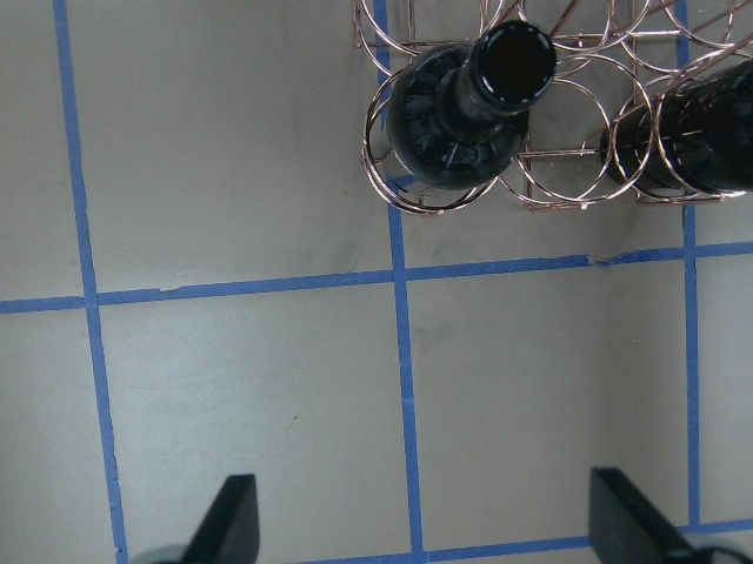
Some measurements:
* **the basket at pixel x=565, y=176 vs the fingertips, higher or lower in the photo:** higher
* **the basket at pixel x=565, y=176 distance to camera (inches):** 17.1
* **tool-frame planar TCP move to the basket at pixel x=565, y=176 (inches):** right: 5.3 and up: 4.6
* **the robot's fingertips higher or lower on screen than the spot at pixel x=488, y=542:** higher
